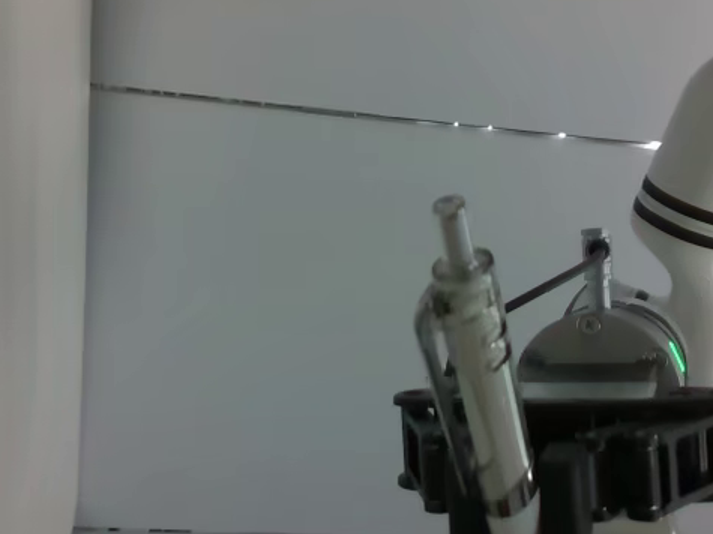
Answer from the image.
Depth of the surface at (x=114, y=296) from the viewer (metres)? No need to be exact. approx. 0.78 metres
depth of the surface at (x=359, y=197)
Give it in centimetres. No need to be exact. approx. 76 centimetres
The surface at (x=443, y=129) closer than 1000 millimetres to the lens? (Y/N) Y
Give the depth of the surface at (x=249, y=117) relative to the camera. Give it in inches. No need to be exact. approx. 29 inches
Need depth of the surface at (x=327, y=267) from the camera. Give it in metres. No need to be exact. approx. 0.78 metres
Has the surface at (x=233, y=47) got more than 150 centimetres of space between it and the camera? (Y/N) N
